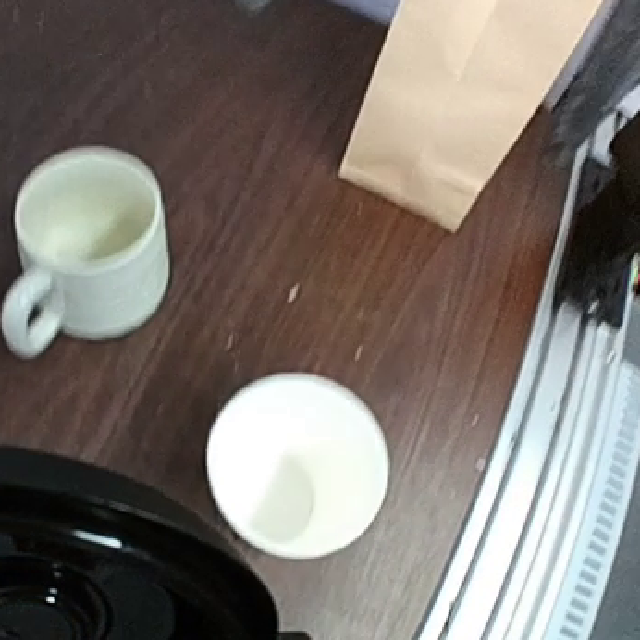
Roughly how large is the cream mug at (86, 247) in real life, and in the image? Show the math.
True size ≈ 12.6 cm
Edges: (86, 148), (86, 339)
Size in the image = 339 - 148 = 191 px
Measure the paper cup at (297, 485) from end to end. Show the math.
True size ≈ 9.0 cm
Edges: (297, 374), (297, 557)
Size in the image = 557 - 374 = 183 px
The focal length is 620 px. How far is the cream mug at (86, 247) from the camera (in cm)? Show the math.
Depth = focal length × true size / size in the image = 620 × 12.6 / 191 = 40.9 cm
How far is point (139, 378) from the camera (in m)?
0.414
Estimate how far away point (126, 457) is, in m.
0.391
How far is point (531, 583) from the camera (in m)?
0.382
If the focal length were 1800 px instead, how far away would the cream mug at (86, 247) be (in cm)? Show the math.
Depth = focal length × true size / size in the image = 1800 × 12.6 / 191 = 118.7 cm
